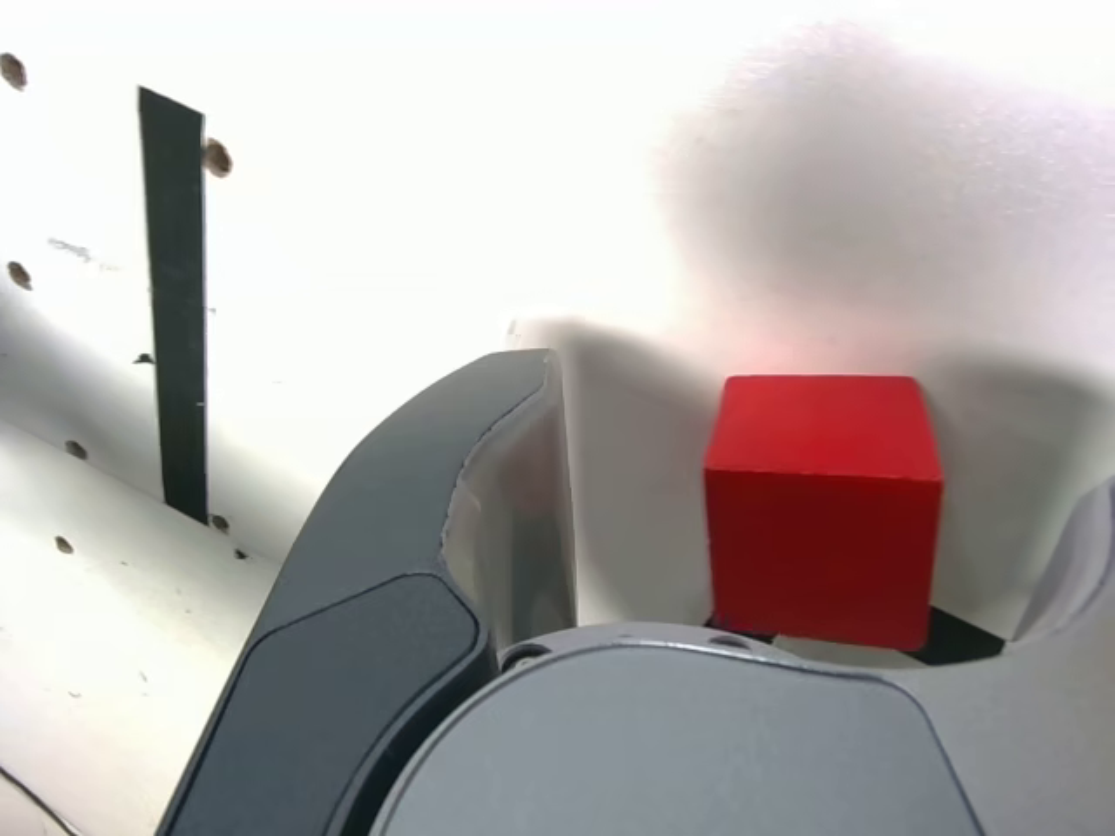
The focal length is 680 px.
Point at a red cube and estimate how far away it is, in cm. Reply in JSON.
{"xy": [823, 505], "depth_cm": 11.6}
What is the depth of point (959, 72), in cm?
11.6
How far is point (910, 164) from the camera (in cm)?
12.5
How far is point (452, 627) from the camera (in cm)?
6.9
